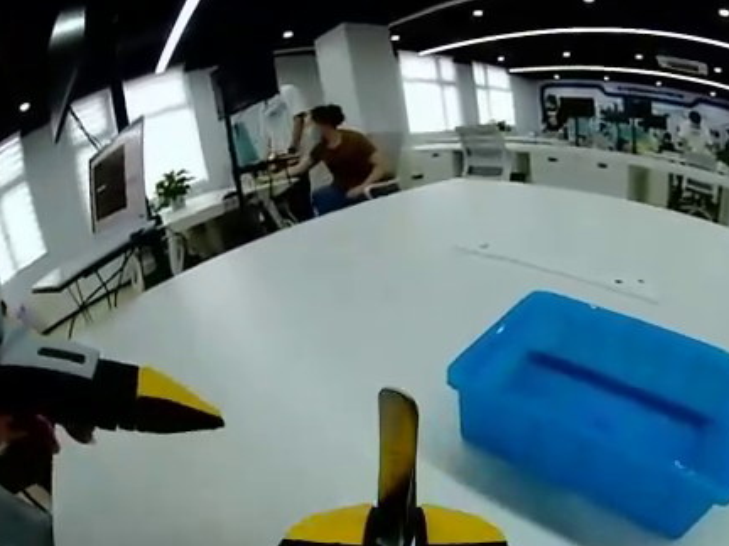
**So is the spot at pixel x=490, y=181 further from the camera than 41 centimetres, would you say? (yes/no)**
yes

